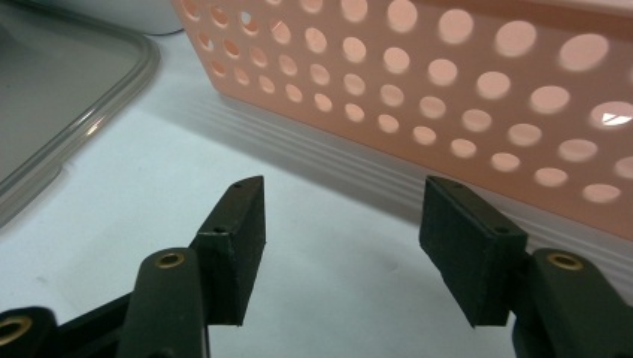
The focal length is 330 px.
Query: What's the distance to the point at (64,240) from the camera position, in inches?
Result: 5.5 inches
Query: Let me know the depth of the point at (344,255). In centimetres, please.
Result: 12.6 centimetres
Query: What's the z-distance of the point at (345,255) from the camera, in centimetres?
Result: 12.6 centimetres
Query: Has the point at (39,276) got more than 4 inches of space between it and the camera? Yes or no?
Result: yes
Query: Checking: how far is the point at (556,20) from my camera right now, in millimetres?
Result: 73 millimetres
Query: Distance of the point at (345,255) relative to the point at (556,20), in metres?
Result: 0.095 metres
